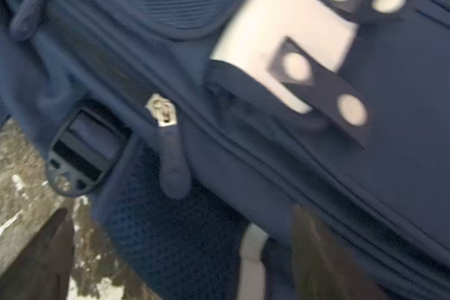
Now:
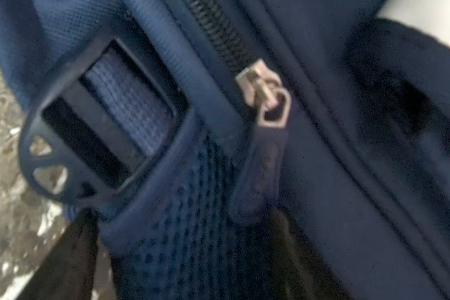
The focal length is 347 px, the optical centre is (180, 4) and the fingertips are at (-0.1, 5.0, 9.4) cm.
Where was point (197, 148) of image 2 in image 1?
[139, 152]
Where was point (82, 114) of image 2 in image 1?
[71, 142]
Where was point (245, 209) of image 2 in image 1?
[170, 179]
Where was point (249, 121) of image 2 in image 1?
[156, 125]
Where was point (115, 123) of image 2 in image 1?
[88, 144]
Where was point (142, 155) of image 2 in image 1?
[107, 161]
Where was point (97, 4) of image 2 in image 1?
[73, 95]
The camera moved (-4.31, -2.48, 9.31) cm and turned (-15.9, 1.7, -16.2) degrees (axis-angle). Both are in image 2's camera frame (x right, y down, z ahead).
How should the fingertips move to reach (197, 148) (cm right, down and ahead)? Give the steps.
Match in image 1: (139, 152)
Lens distortion: small
With the camera's turn undone = (139, 152) rotated by (15.9, -1.7, 16.2) degrees = (108, 32)
Parallax in y = 32 − 148 = -116 px
Pixels from centre = 32 − 4 = 28 px
Depth = (focal length × move down − pixels from centre × move ahead) / parallax = (347 × (-2.48) − 28 × 9.31) / (-116) = (-860.56 − 260.68) / (-116) = -1121.24 / (-116) = 9.7 cm
Right of the camera ≈ 0.5 cm
Down from the camera ≈ 3.8 cm
From the fingertips = (right, down, depth) − fingertips = (0.5, 3.8, 9.7) − (-0.1, 5.0, 9.4) = (0.6, -1.2, 0.3) cm
Would closing now pinch that exact spot? maybe
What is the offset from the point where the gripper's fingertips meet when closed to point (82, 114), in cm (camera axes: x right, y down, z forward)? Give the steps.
Match in image 1: (71, 142)
Lens distortion: small, but non-square pixels can throw off triangulation
Depth by eye ≈ 7.6 cm
Right of the camera = (x − centre x) × depth / focal length = (82 − 180) × 7.6 / 347 = -2.1 cm
Down from the camera = (y − centre y) × depth / focal length = (114 − 4) × 7.6 / 347 = 2.4 cm
From the fingertips = (right, down, depth) − fingertips = (-2.1, 2.4, 7.6) − (-0.1, 5.0, 9.4) = (-2.0, -2.6, -1.8) cm
Would closing now pinch that exact spot? no
